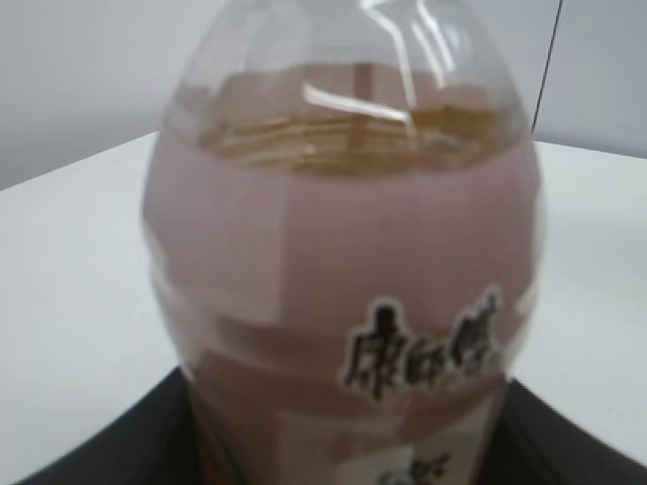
the depth at pixel (553, 371) in centimetres? Number only.

24.6

the depth at pixel (13, 253) in centimetres? Number only.

31.8

What's the depth to pixel (560, 109) in centimetres? Number only.

53.6

Which of the two, pixel (109, 305) or pixel (641, 103), is further from the camera?

pixel (641, 103)

